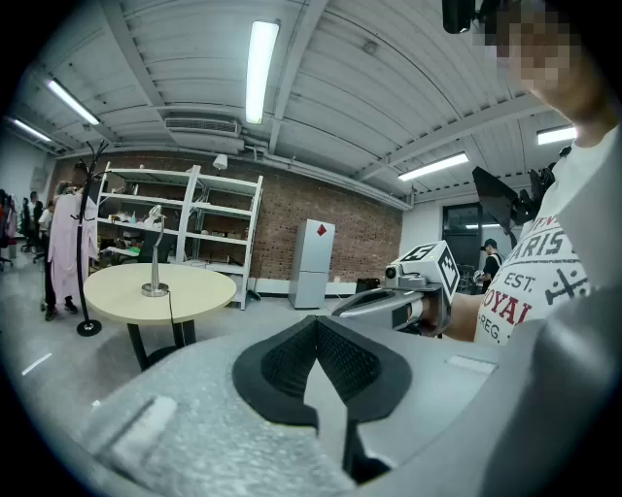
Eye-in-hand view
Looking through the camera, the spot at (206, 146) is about 187.5 centimeters away.
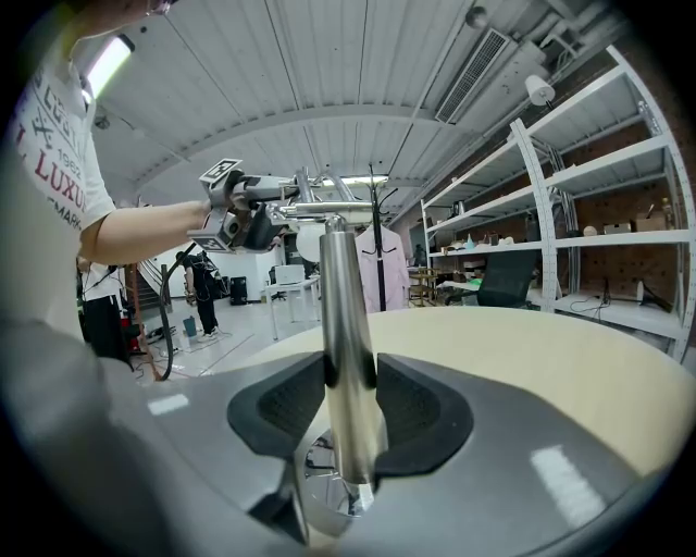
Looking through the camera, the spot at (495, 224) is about 166.3 centimeters away.
